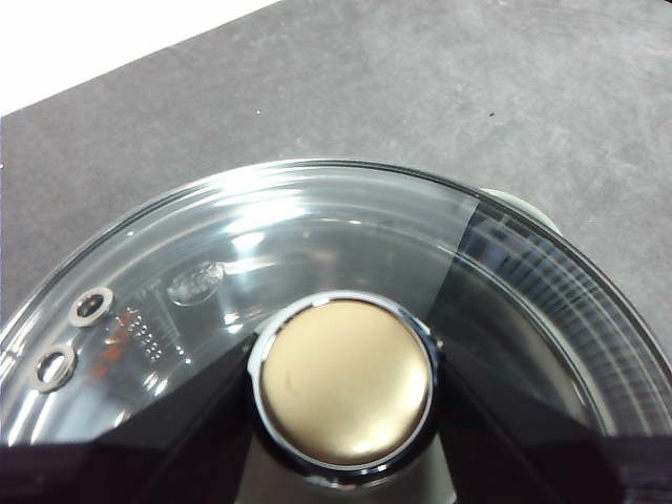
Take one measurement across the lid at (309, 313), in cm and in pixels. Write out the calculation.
Actual size ≈ 20.4 cm
Edges: (17, 313), (635, 313)
Size in the image = 635 - 17 = 618 px
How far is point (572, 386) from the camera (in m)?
0.158
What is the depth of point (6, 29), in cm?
39.7
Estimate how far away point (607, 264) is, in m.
0.383
